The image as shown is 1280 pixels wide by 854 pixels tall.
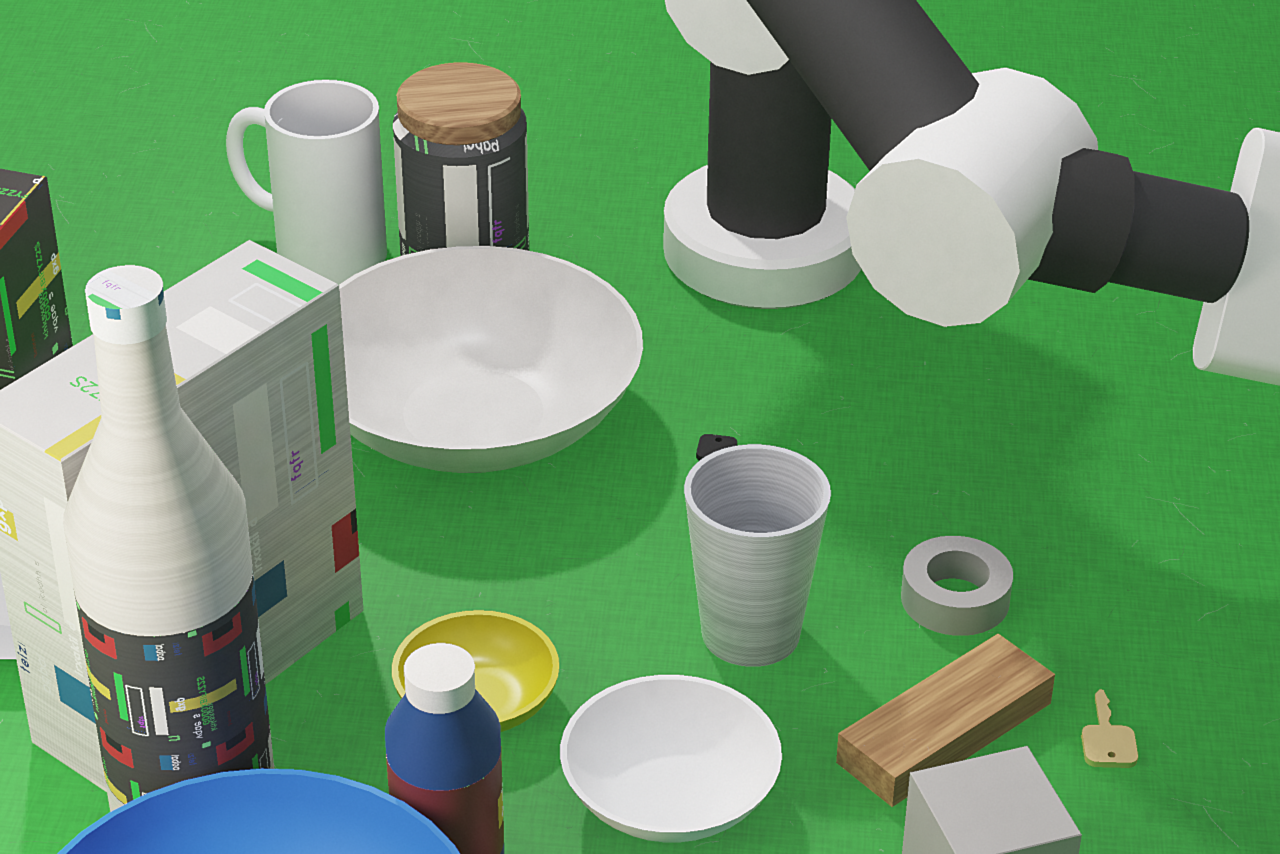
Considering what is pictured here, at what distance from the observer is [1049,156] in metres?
1.288

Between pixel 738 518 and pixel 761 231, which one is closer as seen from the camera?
pixel 738 518

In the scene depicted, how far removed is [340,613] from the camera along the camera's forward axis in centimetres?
132.1

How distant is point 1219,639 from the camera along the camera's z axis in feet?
4.351

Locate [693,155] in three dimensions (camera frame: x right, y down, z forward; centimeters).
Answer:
(3.4, -17.4, 168.3)

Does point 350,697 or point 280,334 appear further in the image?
point 350,697

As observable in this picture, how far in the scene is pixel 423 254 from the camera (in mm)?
1500

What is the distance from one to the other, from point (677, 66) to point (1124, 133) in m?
0.300

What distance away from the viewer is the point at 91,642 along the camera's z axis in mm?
1120

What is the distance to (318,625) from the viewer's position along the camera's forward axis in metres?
1.310

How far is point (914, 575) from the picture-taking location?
1.334 m

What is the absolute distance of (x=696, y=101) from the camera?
5.695ft

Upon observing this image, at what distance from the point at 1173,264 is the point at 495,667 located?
15.41 inches

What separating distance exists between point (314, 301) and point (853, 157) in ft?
1.869

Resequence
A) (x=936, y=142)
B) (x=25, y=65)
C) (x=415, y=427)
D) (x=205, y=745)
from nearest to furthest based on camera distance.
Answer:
1. (x=205, y=745)
2. (x=936, y=142)
3. (x=415, y=427)
4. (x=25, y=65)

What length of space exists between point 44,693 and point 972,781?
43.0cm

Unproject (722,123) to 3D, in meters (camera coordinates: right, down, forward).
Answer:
(0.047, -0.175, 1.514)
